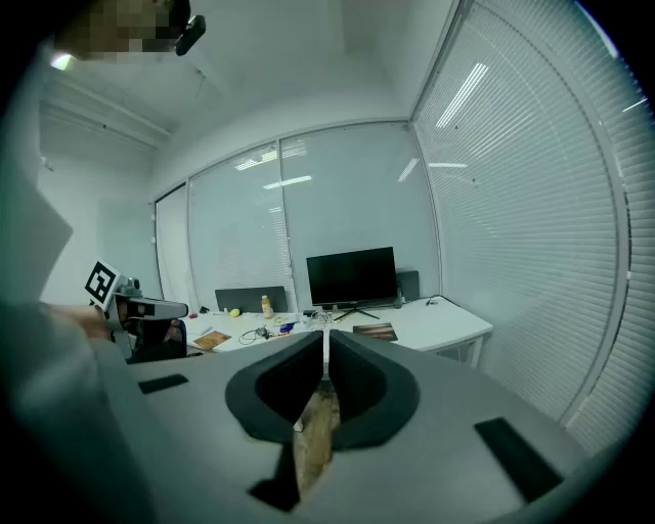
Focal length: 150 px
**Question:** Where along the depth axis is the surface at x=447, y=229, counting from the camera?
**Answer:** Around 98.3 centimeters.

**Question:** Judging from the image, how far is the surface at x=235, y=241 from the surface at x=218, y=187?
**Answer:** The distance is about 63.9 centimeters.

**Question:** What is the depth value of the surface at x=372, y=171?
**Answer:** The surface at x=372, y=171 sits about 114.7 centimeters away.

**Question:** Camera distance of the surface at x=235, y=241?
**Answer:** Depth: 133.2 centimeters.

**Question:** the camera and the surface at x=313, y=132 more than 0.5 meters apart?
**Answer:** Yep

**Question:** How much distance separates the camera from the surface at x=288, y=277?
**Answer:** Around 128.2 centimeters.

